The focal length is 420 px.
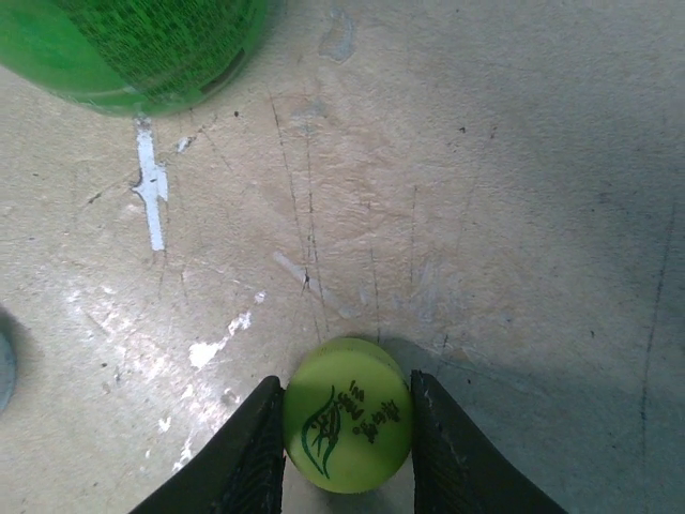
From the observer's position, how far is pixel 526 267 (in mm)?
102

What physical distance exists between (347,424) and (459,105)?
8.1 centimetres

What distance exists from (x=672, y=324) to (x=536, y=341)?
32mm

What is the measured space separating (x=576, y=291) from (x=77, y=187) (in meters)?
0.129

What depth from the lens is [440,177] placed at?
104mm

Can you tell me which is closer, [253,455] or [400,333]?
[253,455]

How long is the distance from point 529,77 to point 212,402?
11.4cm

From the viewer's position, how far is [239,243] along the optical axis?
10.6 cm

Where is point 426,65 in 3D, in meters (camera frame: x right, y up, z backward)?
(0.022, 0.048, -0.107)

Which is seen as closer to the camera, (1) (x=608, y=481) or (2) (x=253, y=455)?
(2) (x=253, y=455)

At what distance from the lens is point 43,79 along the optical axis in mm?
82

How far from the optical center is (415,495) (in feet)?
0.305

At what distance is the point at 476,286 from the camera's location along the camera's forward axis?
10.2 centimetres

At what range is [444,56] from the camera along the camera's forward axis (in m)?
0.107

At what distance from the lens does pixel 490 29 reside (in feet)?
0.350

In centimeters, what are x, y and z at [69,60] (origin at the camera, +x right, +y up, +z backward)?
(-5.1, 3.6, -7.7)
